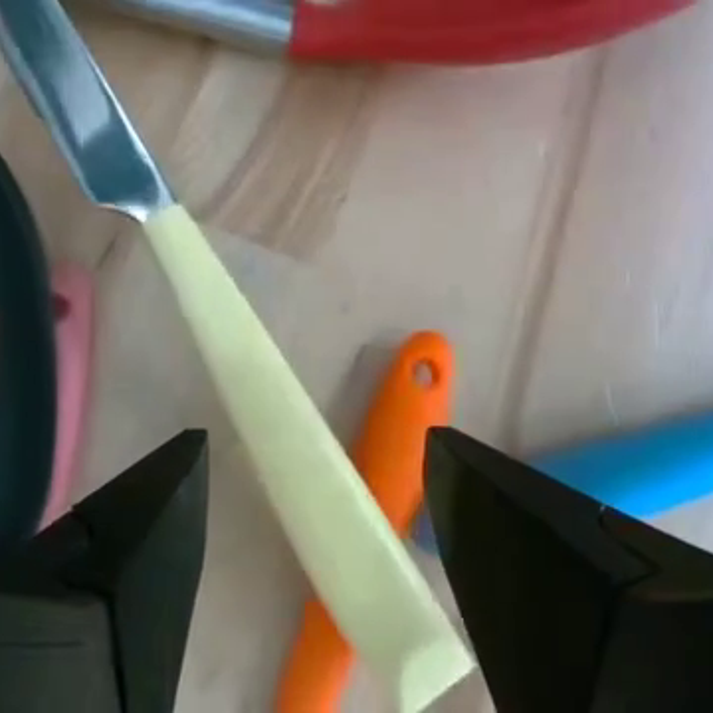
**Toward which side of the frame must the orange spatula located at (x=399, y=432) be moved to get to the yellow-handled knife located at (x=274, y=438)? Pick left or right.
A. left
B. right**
A.

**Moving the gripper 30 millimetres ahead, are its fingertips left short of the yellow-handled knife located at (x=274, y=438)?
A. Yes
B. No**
B.

